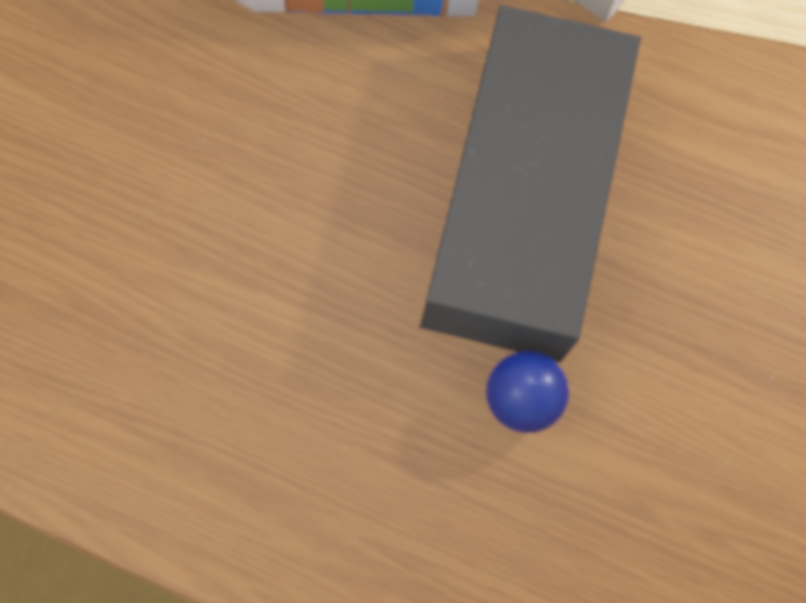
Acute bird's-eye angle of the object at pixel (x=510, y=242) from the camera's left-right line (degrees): 76
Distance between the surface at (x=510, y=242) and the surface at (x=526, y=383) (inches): 2.7
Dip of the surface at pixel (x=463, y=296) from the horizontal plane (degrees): 0
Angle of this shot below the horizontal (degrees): 72
